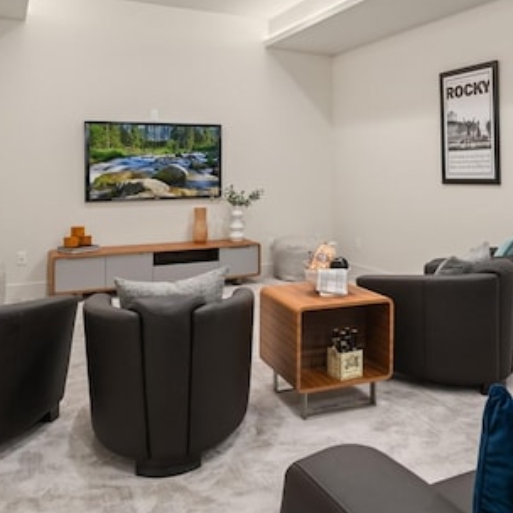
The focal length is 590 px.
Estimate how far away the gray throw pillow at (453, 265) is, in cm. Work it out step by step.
Endpoints: (434, 268), (473, 267)
Physical size: about 22.3 cm
Apparent size = sqrt((473 - 434)^2 + (268 - 267)^2) = 39 px
Distance from the camera = focal length * physical size / apparent size = 590 * 22.3 / 39 = 337.4 cm
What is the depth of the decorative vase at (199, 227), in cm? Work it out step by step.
Endpoints: (199, 206), (199, 243)
Physical size: about 40.0 cm
Apparent size = 243 - 206 = 37 px
Distance from the camera = focal length * physical size / apparent size = 590 * 40.0 / 37 = 637.8 cm
